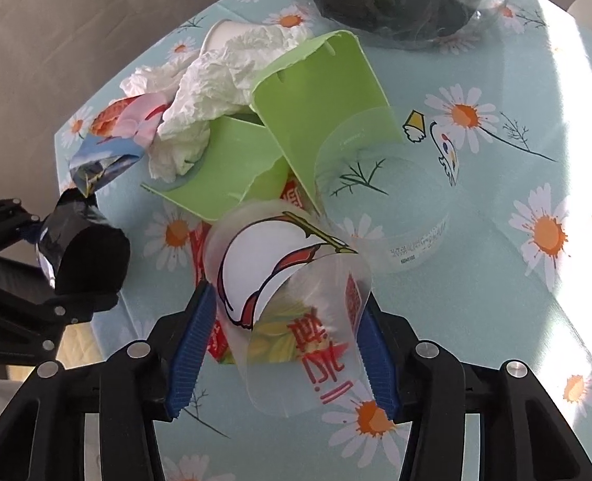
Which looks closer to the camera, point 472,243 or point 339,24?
point 472,243

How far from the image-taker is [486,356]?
0.155m

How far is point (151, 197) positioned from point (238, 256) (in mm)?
169

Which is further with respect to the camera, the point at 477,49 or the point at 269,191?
the point at 477,49

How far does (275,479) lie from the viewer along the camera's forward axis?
160 millimetres

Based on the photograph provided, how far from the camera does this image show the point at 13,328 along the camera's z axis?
0.121 meters

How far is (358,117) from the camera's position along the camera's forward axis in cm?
16.6

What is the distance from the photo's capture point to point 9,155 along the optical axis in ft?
1.463

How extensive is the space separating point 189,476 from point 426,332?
18.2 centimetres

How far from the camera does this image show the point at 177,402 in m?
0.071

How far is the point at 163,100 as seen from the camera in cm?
23.3

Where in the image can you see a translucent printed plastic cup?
(294,294)

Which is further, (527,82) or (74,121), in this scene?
(74,121)

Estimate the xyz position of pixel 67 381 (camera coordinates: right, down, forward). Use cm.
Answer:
(-6.1, 4.1, 6.5)

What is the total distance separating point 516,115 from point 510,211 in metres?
0.082

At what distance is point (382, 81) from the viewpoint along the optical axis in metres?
0.226

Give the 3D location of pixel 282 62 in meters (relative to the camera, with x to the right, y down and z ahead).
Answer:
(-0.006, -0.086, 0.140)

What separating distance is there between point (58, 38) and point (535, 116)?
2.213 ft
